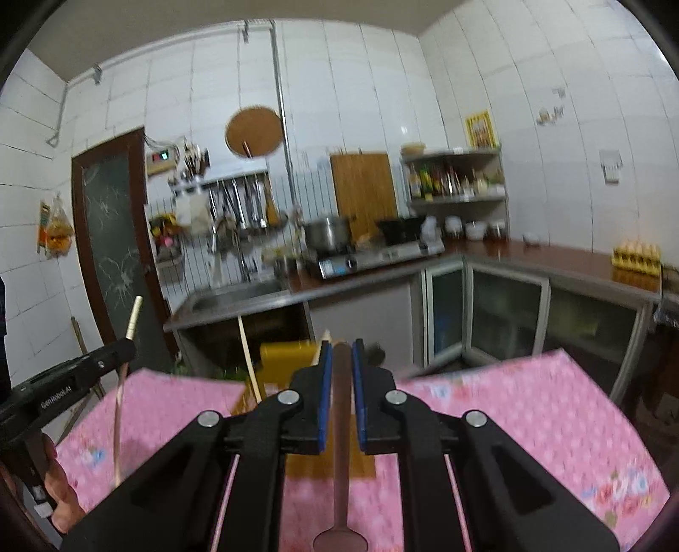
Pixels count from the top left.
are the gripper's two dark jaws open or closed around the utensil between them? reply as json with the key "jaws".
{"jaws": "closed"}
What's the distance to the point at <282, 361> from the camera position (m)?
Roughly 0.30 m
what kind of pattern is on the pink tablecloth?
it has small pale dots all over, with some printed flowers near the edges.
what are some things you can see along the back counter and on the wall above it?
there's a sink, a stove with a pot and a dark pan, cutting boards, hanging utensils, corner shelves and a tray of eggs.
